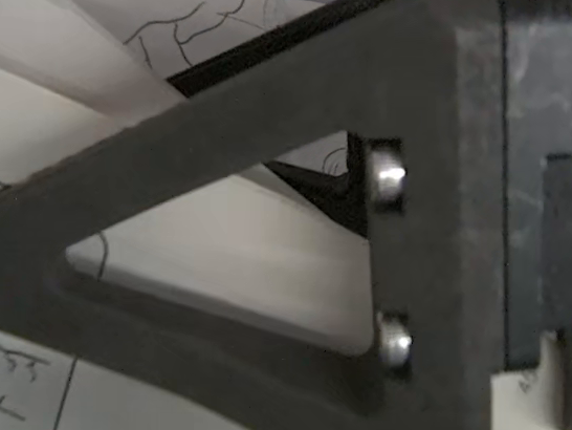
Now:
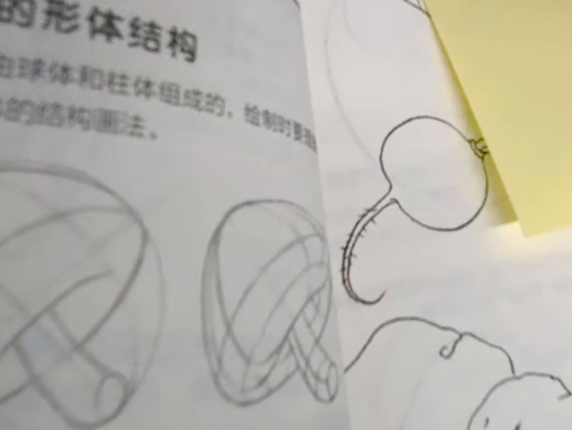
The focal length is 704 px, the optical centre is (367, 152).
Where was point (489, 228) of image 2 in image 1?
hidden
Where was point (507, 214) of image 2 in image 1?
hidden
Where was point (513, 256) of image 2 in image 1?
hidden
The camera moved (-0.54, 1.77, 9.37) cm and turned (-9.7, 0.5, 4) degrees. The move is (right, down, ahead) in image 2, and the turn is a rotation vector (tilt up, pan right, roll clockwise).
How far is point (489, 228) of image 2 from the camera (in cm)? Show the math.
In image 1: hidden, so can't triangulate
Depth by eye ≈ 14.9 cm
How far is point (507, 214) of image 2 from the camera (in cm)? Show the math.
In image 1: hidden, so can't triangulate
Depth by eye ≈ 15.3 cm
